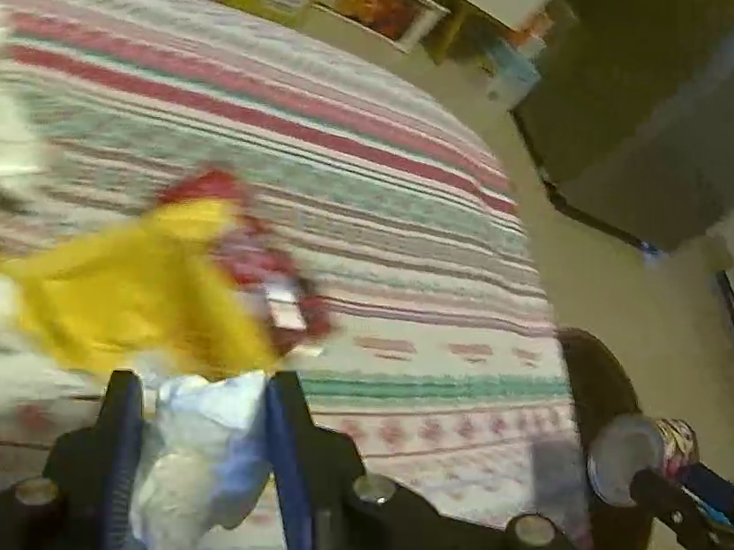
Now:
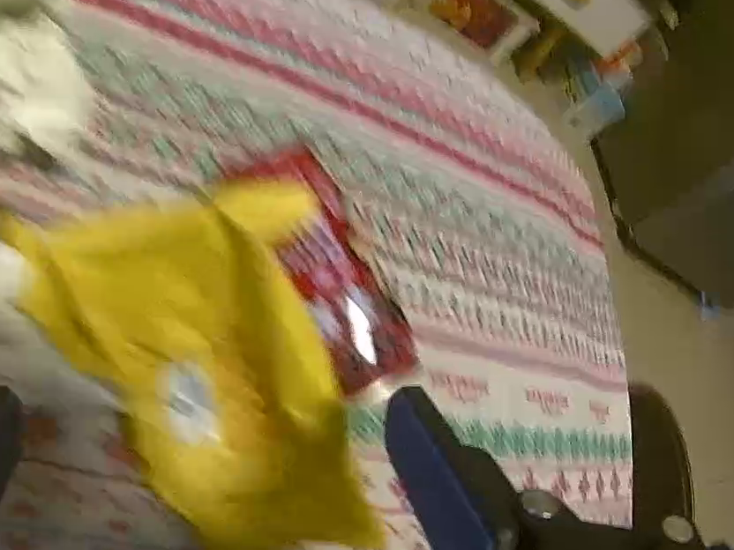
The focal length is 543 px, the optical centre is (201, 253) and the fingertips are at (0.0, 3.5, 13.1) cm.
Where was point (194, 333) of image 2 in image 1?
[149, 325]
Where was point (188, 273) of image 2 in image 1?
[138, 279]
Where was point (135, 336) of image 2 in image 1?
[101, 334]
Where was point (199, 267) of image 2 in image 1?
[147, 273]
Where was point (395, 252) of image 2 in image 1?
[314, 241]
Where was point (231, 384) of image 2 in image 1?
[184, 361]
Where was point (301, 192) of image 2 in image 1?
[225, 203]
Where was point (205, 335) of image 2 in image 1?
[159, 325]
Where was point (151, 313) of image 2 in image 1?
[112, 314]
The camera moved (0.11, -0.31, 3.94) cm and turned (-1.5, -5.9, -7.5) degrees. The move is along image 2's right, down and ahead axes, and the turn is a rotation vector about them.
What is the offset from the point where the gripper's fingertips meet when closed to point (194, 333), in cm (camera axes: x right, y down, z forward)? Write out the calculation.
Match in image 1: (149, 325)
Lens distortion: small
Corrected for the turn = (149, 325) rotated by (1.5, 5.9, 7.5) degrees = (197, 307)
Shift in y = 307 - 333 = -26 px
Pixels from centre = 307 - 253 = 54 px
Depth = (focal length * move down - pixels from centre * move ahead) / shift = (543 * (-0.31) - 54 * 3.94) / (-26) = (-168.33 - 212.76) / (-26) = -381.09 / (-26) = 14.7 cm
Right of the camera = (x - centre x) * depth / focal length = (194 - 201) * 14.7 / 543 = -0.2 cm
Down from the camera = (y - centre y) * depth / focal length = (333 - 253) * 14.7 / 543 = 2.2 cm
From the fingertips = (right, down, depth) - fingertips = (-0.2, 2.2, 14.7) - (0.0, 3.5, 13.1) = (-0.2, -1.3, 1.6) cm
Would the fingertips close on that exact spot? no
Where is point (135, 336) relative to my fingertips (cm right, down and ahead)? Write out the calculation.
Match in image 1: (101, 334)
Lens distortion: small
Corrected for the turn = (101, 334) rotated by (1.5, 5.9, 7.5) degrees = (149, 309)
Shift in y = 309 - 336 = -27 px
Pixels from centre = 309 - 253 = 56 px
Depth = (focal length * move down - pixels from centre * move ahead) / shift = (543 * (-0.31) - 56 * 3.94) / (-27) = (-168.33 - 220.64) / (-27) = -388.97 / (-27) = 14.4 cm
Right of the camera = (x - centre x) * depth / focal length = (135 - 201) * 14.4 / 543 = -1.8 cm
Down from the camera = (y - centre y) * depth / focal length = (336 - 253) * 14.4 / 543 = 2.2 cm
From the fingertips = (right, down, depth) - fingertips = (-1.8, 2.2, 14.4) - (0.0, 3.5, 13.1) = (-1.8, -1.3, 1.3) cm
Would the fingertips close on that exact spot? no
